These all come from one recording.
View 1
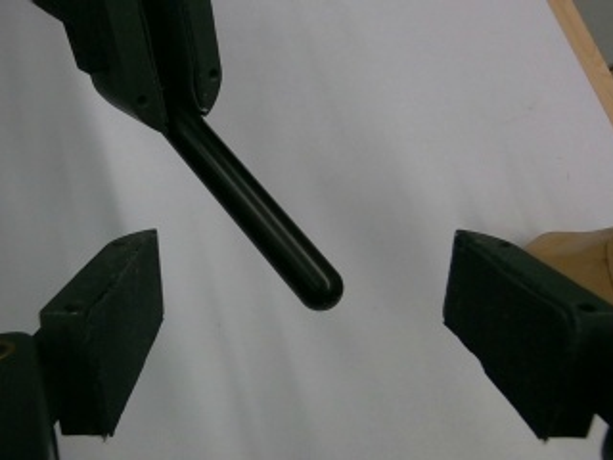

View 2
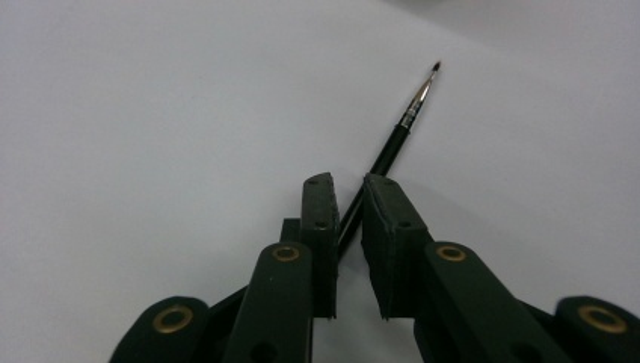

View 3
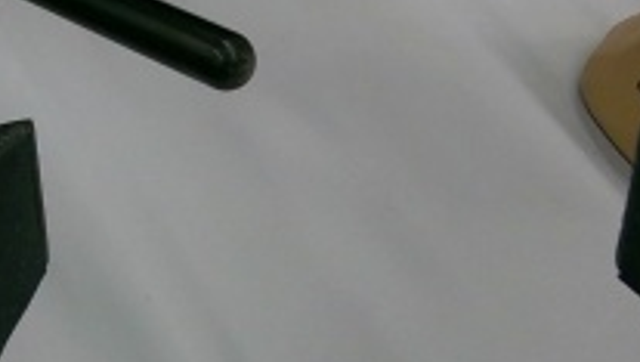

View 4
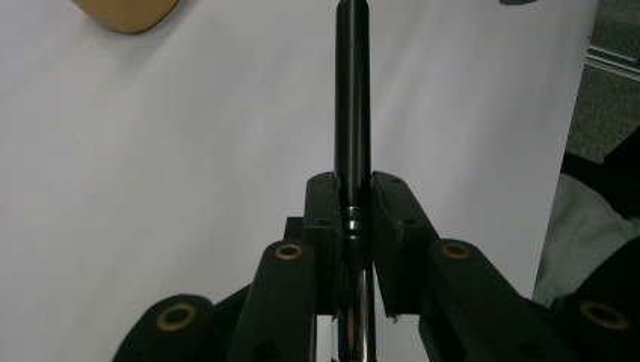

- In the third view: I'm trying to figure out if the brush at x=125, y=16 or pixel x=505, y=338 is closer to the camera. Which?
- Going with the brush at x=125, y=16.
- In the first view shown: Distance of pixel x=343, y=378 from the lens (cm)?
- Looks like 20.8 centimetres.
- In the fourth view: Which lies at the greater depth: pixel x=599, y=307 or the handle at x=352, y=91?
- The handle at x=352, y=91 is farther.
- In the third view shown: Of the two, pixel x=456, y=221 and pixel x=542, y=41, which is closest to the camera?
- That would be pixel x=456, y=221.
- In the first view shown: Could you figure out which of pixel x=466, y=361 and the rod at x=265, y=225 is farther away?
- It would be pixel x=466, y=361.
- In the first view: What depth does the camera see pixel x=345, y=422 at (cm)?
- About 20.1 centimetres.
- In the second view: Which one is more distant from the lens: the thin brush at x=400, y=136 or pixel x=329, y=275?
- That would be the thin brush at x=400, y=136.
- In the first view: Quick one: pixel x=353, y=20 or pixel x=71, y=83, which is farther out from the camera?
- Pixel x=353, y=20 is deeper.
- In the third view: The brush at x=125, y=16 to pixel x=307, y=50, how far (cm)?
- Around 13.5 centimetres, point to point.
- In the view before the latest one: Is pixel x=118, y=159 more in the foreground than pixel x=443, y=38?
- yes
